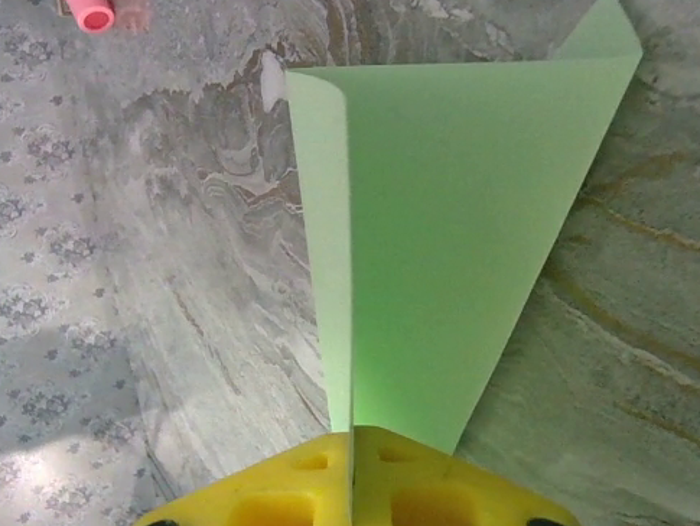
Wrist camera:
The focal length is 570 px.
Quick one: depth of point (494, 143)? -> 7.6 cm
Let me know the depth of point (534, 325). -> 10.2 cm
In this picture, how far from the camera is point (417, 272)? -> 8.9 cm
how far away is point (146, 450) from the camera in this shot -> 70.7 cm
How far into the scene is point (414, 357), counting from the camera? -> 10.1 cm
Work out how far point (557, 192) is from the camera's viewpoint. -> 8.3 cm
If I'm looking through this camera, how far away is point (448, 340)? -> 9.9 cm
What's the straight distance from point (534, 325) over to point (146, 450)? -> 70.5 cm
